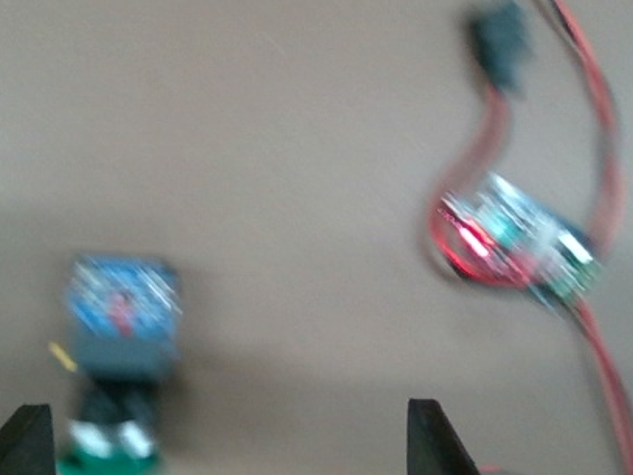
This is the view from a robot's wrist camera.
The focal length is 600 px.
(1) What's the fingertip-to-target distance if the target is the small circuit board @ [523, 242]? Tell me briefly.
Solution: 5.7 inches from the fingertips.
